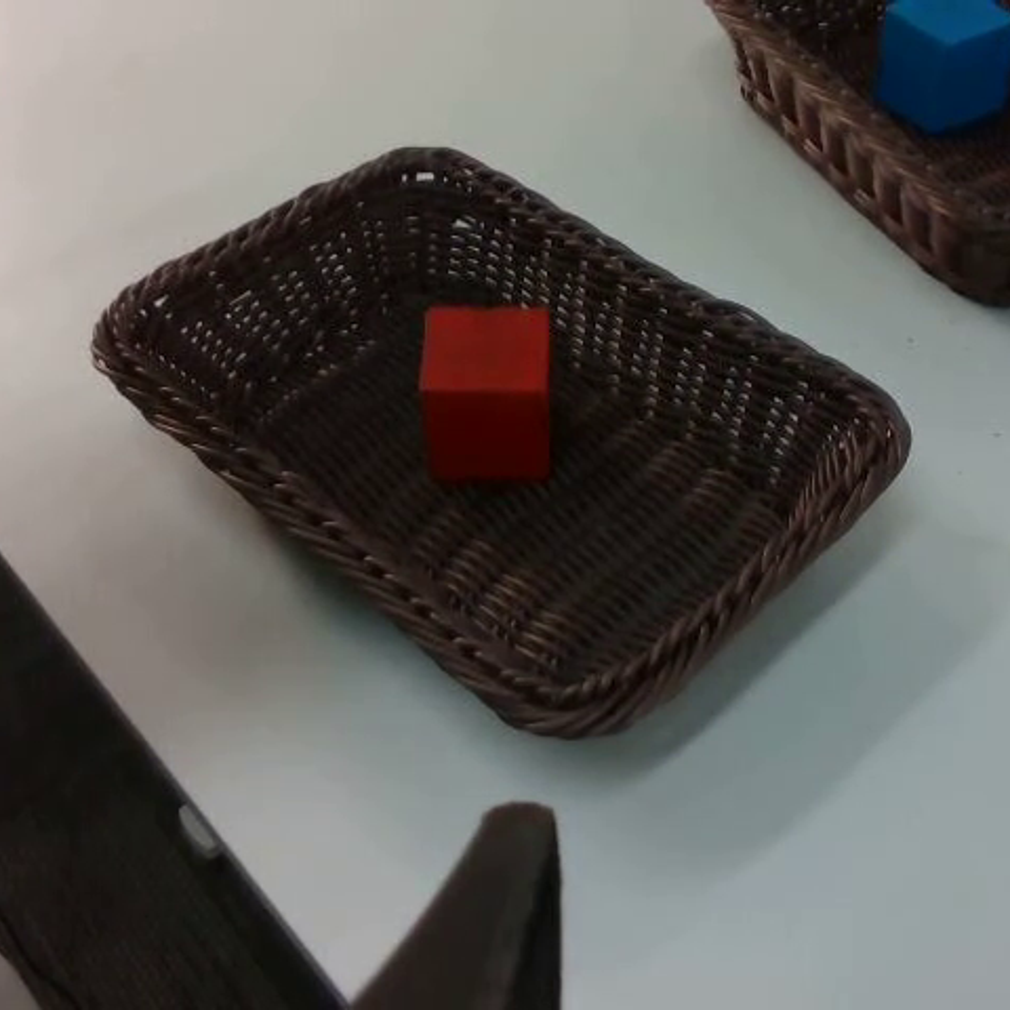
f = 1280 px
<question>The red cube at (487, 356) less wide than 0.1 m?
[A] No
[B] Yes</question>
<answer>B</answer>
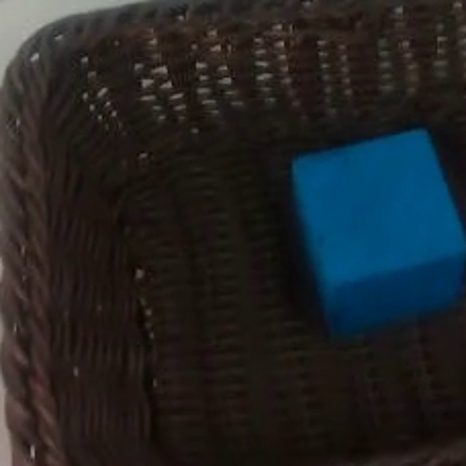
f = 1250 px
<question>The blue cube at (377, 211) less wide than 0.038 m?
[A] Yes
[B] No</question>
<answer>B</answer>
